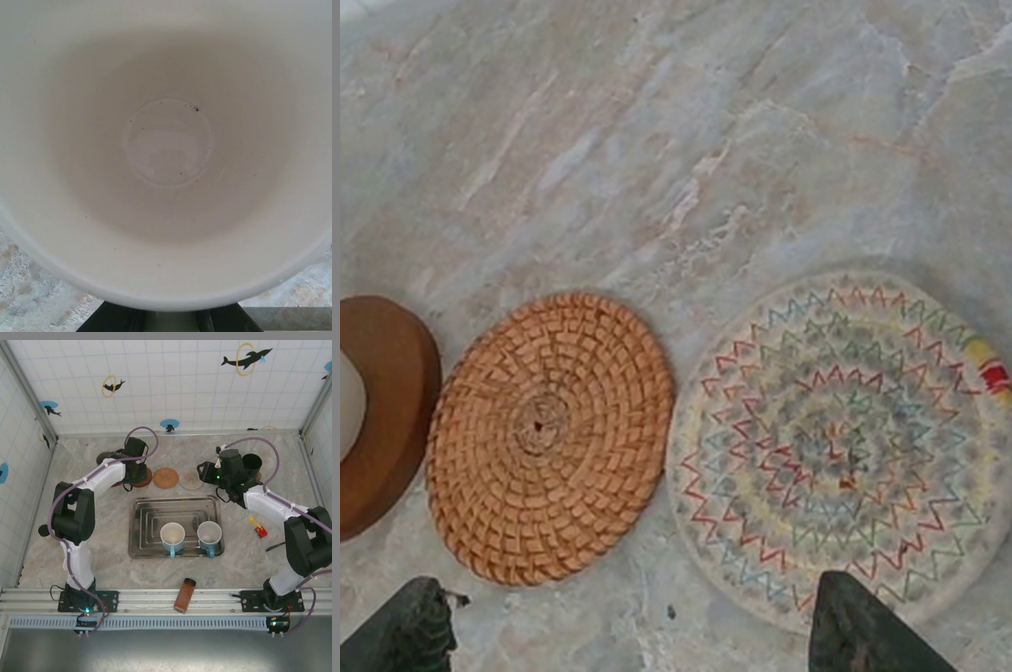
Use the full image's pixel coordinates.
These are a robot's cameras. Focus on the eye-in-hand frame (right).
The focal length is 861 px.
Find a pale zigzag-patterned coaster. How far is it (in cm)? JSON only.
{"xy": [849, 443], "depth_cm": 24.5}
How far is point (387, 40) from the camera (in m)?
0.490
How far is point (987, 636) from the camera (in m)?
0.212
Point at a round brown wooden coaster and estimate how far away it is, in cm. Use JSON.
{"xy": [374, 405], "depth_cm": 35.3}
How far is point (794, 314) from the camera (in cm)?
26.9
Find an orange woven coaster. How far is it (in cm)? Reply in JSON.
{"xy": [551, 435], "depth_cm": 30.6}
